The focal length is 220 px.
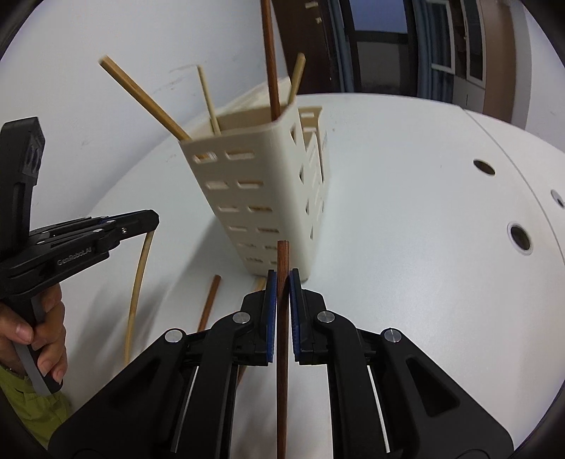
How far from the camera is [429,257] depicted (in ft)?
0.676

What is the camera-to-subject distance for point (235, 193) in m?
0.158

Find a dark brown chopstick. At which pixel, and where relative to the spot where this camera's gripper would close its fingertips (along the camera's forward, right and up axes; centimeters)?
(283, 318), offset (-1.9, -0.1, -1.5)

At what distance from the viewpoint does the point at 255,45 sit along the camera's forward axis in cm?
126.3

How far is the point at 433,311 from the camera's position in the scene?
6.47 inches

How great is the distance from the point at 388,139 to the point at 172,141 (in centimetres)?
72.7

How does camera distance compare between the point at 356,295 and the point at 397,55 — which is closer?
the point at 356,295

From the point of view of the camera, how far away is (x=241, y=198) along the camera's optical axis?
0.526 feet

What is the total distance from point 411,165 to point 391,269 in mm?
221

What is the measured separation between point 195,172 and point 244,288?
139 millimetres

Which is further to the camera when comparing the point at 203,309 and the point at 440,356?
the point at 203,309

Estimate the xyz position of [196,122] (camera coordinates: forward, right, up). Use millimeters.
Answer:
(797, -360, 427)

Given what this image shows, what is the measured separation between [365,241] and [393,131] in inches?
13.13

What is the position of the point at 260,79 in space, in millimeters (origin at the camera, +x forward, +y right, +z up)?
(1435, -171, 1140)

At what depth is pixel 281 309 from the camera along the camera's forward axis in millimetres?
111

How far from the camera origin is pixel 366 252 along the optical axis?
23.2 cm

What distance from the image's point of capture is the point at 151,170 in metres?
0.543

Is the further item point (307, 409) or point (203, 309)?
point (203, 309)

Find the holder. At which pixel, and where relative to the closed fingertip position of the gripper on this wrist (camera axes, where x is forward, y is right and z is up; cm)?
(261, 198), offset (2.6, -1.6, 5.5)
